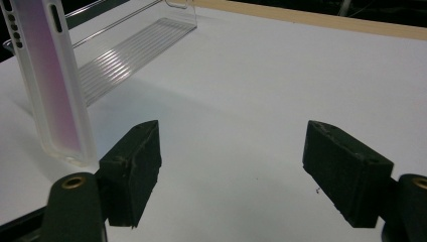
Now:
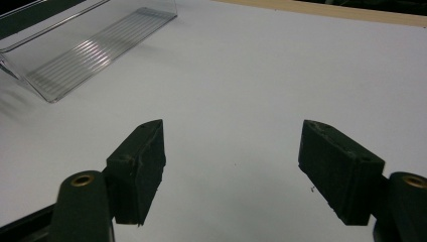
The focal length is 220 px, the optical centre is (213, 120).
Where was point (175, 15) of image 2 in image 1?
[195, 26]
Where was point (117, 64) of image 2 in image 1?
[137, 74]
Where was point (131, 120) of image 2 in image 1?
hidden
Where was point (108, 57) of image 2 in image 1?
[129, 68]
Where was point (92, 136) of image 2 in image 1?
hidden
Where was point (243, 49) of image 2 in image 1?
[262, 63]
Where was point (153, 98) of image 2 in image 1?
[175, 110]
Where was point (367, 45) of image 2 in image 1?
[388, 61]
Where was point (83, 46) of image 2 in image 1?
[105, 57]
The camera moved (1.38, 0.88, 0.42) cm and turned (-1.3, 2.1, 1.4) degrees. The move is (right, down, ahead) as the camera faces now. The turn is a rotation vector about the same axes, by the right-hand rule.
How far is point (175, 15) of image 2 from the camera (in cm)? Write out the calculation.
Match in image 1: (195, 26)
Lens distortion: small
Without the rotation = (195, 26) rotated by (1.3, -2.1, -1.4) degrees = (184, 20)
Parallax in x = 184 - 175 = 9 px, too small to triangulate
Estimated depth ≈ 38.6 cm
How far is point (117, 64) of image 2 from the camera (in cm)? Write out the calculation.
Match in image 1: (137, 74)
Lens distortion: small
Without the rotation = (137, 74) rotated by (1.3, -2.1, -1.4) degrees = (126, 70)
Parallax in x = 126 - 117 = 9 px, too small to triangulate
Estimated depth ≈ 30.7 cm
